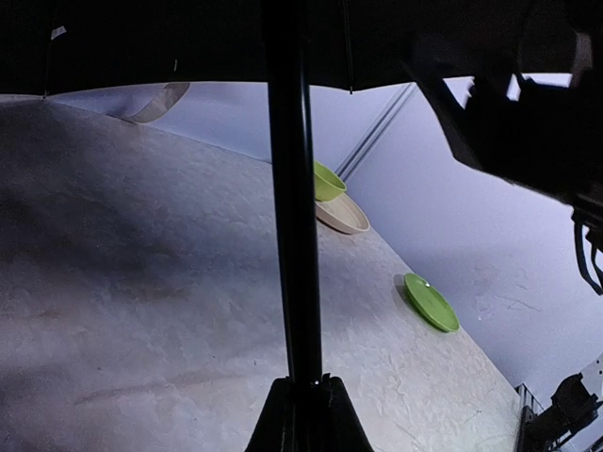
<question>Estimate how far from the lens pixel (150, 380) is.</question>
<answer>0.184 metres</answer>
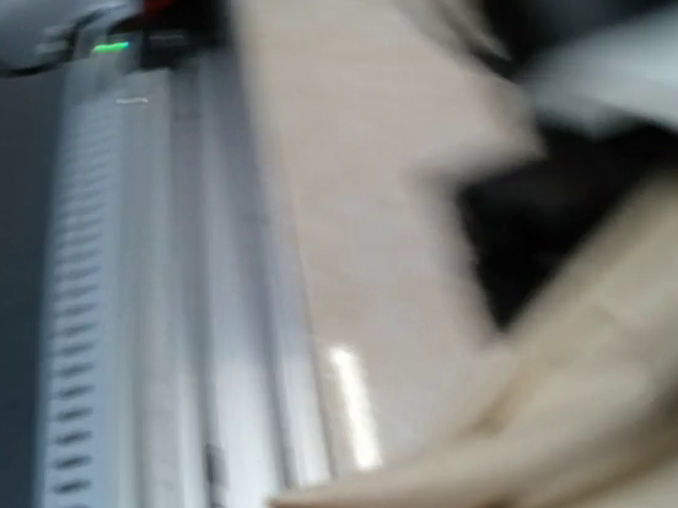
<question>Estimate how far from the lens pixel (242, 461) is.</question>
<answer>0.214 metres</answer>
